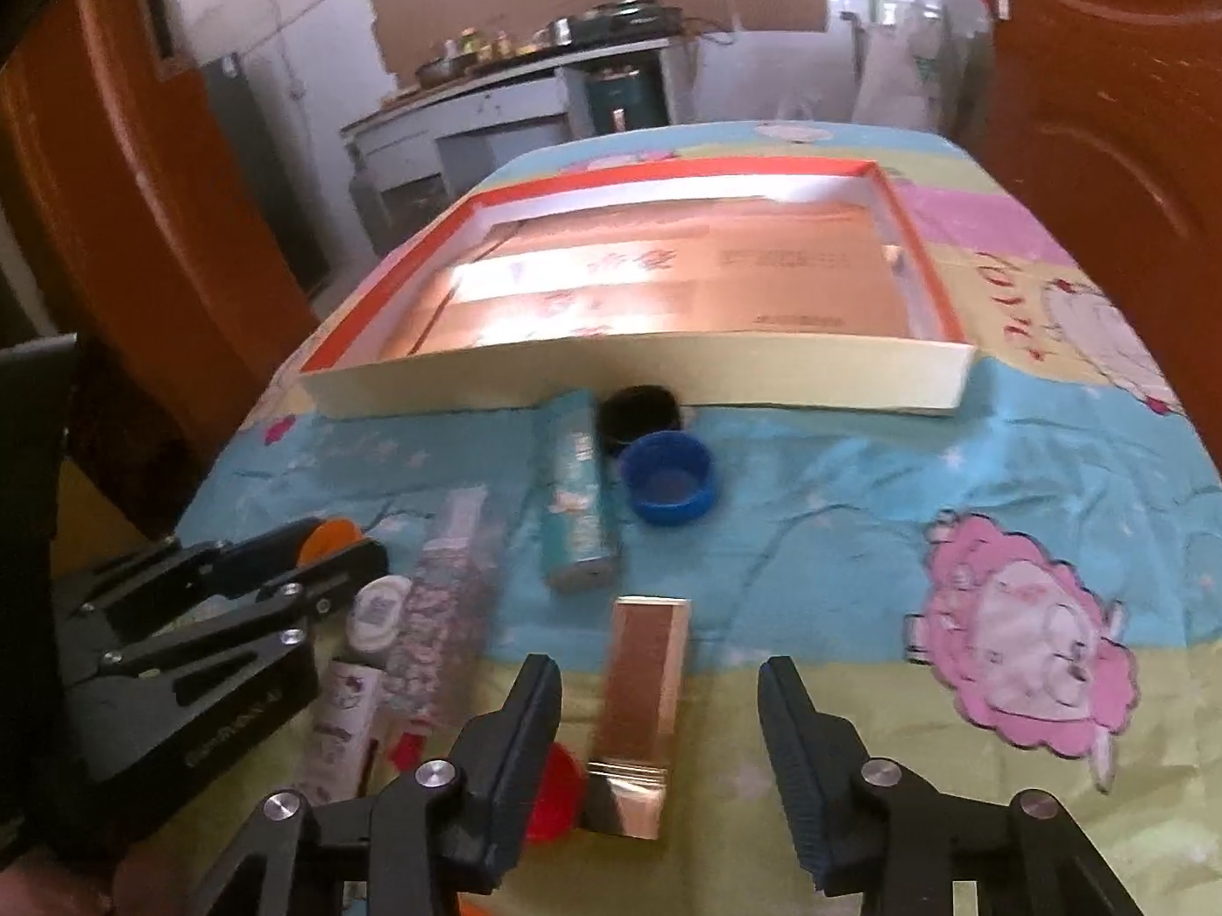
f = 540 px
What's the actual width across the gold box at (640, 701) in millimetres?
Answer: 17
the depth at the gold box at (640, 701) in millimetres?
Answer: 118
